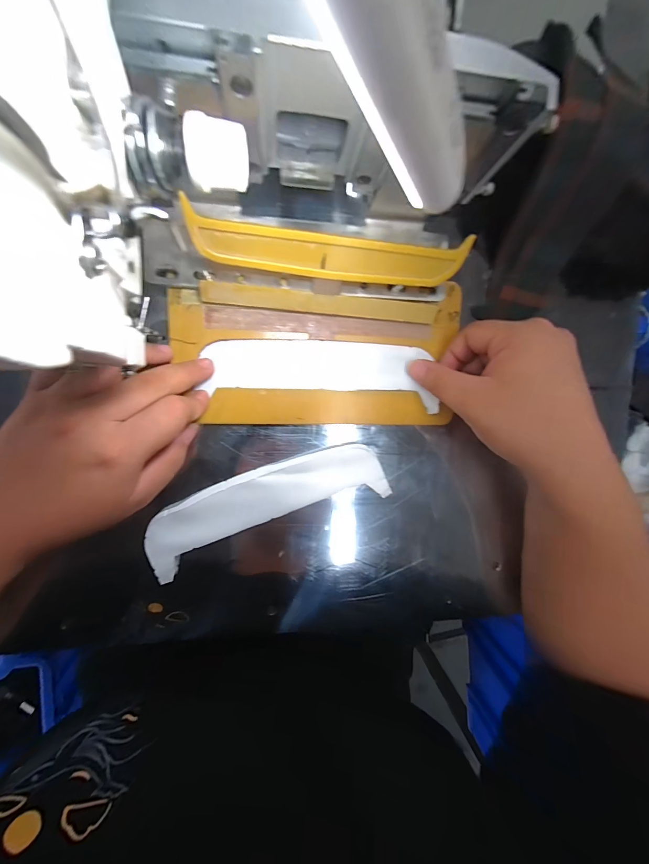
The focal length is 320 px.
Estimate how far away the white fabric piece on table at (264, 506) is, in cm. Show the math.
Endpoints: (145, 552), (379, 458)
Real span ≈ 20.4 cm
Apparent span = √((379 - 145)² + (552 - 458)²) = 252 px
Depth = focal length · real span / apparent span = 320 · 20.4 / 252 = 25.9 cm
